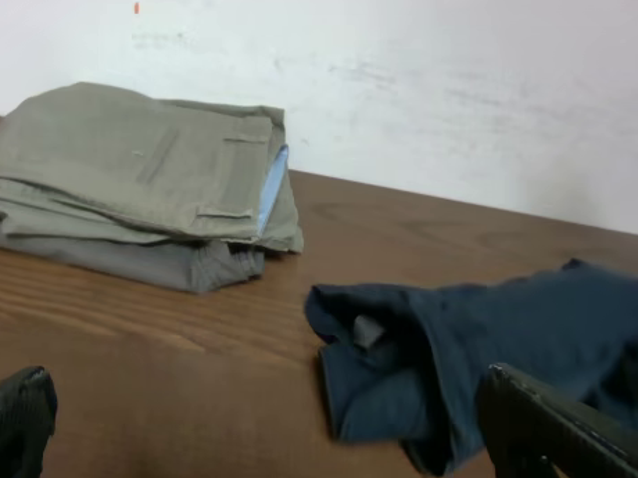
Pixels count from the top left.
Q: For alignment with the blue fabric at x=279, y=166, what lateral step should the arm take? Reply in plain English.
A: Estimate: 0.5 in right.
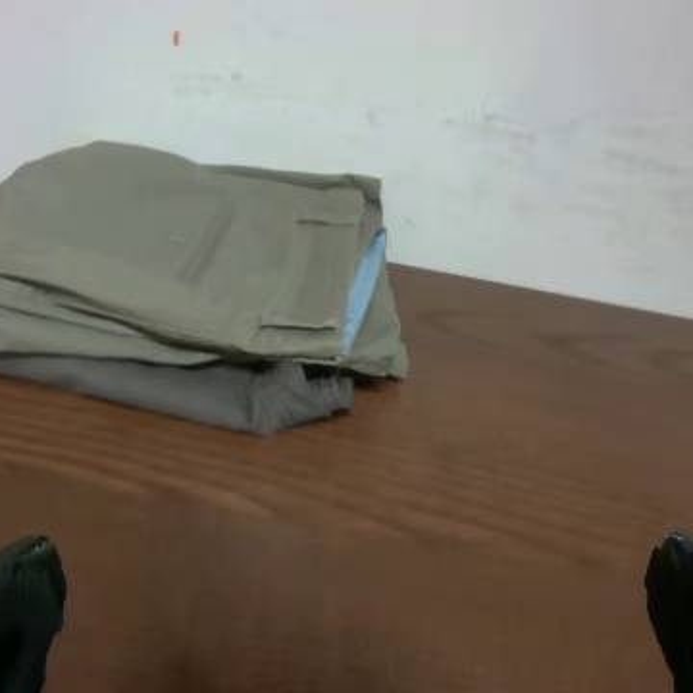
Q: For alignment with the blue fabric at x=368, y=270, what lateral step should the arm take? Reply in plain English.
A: Estimate: 0.3 in right.
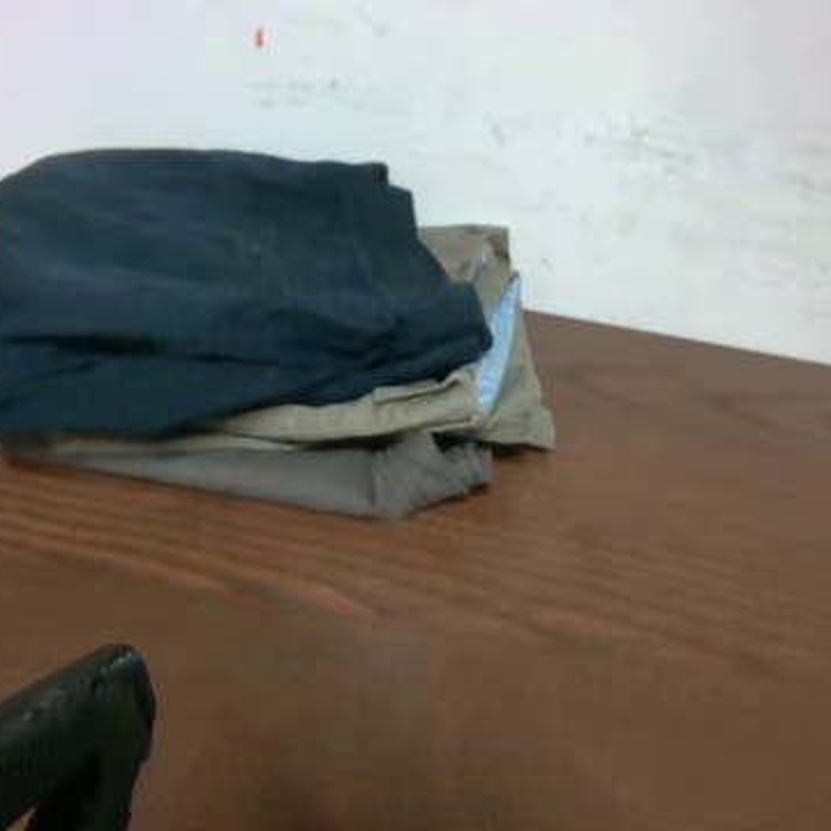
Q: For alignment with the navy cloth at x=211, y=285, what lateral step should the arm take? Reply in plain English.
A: Estimate: 5.9 in left.
